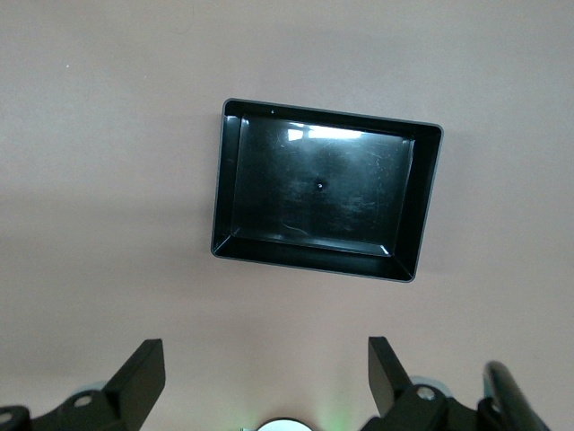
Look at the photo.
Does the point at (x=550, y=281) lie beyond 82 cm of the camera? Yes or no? No
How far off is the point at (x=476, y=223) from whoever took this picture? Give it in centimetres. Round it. The point at (x=476, y=223) has a depth from the camera of 61 cm.
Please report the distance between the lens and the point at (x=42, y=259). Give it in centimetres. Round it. The distance from the camera to the point at (x=42, y=259) is 67 cm.
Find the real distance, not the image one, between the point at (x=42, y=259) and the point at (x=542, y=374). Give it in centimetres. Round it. The point at (x=42, y=259) and the point at (x=542, y=374) are 99 cm apart.
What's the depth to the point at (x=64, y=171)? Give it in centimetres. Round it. The distance between the camera and the point at (x=64, y=171) comes out to 64 cm.
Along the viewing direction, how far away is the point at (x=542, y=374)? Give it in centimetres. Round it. Seen from the camera, the point at (x=542, y=374) lies at a depth of 66 cm.
